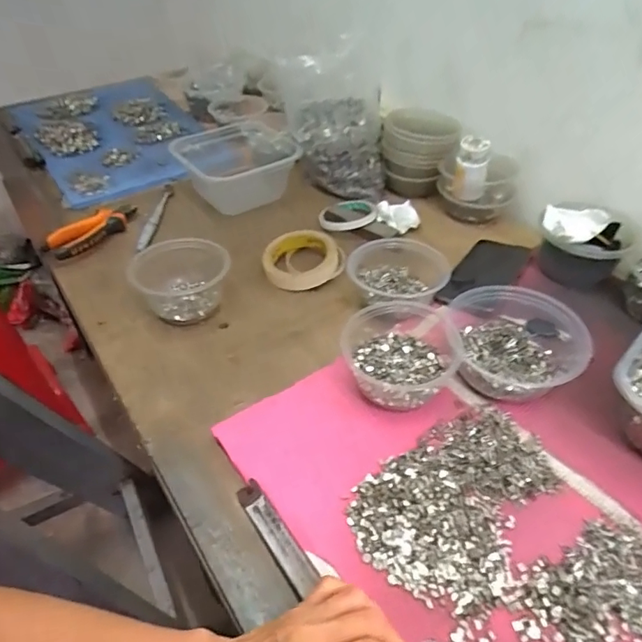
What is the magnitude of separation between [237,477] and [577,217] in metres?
0.481

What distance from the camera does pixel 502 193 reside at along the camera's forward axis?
724 mm

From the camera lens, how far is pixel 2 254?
1.526 metres

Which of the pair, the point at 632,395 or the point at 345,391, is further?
the point at 345,391

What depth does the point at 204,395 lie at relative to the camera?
511mm

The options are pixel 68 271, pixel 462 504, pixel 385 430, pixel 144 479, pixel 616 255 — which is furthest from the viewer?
pixel 144 479

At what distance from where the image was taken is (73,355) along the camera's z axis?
4.830 ft

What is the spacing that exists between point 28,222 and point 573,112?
0.819 metres

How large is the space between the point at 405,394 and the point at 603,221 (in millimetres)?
325

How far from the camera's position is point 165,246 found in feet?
1.986

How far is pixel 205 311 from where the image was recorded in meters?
0.587

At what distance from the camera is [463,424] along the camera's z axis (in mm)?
470

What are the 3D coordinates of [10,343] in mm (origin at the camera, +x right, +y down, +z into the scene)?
(-736, 54, 1163)

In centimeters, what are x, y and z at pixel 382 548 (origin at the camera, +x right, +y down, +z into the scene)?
(4.8, 17.8, 38.6)

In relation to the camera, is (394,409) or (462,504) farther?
(394,409)

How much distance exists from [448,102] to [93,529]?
1.222 m

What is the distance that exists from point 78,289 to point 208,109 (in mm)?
487

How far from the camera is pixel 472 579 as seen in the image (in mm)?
368

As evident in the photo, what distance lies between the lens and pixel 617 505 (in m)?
0.415

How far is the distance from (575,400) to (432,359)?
14.4cm

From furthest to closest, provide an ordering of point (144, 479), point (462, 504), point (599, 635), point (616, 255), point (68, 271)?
point (144, 479)
point (68, 271)
point (616, 255)
point (462, 504)
point (599, 635)

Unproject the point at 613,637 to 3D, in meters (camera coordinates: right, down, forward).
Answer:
(0.202, 0.219, 0.341)

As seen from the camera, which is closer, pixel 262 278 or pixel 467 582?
pixel 467 582
